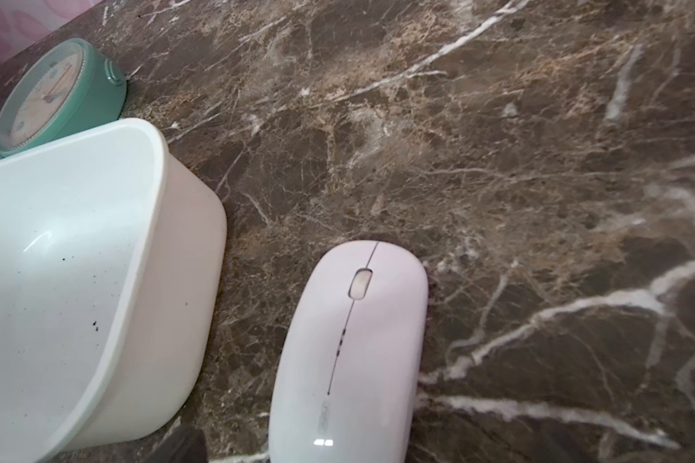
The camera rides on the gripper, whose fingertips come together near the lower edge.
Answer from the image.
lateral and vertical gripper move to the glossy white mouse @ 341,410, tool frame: Left: 0.3 inches, down: 1.3 inches.
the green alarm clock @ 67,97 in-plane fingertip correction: Left: 10.1 inches, up: 1.7 inches.
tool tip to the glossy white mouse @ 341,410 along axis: 1.5 inches.
